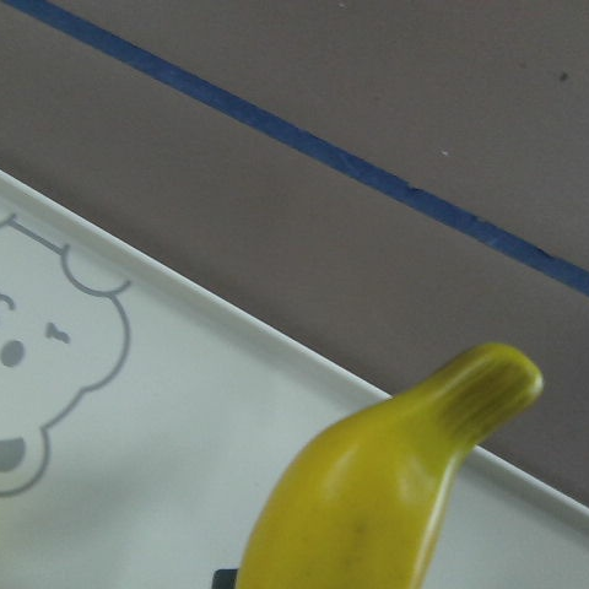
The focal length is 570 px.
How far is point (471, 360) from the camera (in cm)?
16.7
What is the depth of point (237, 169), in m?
0.249
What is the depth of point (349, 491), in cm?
14.2
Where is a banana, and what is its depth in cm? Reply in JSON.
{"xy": [351, 515], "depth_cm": 13.9}
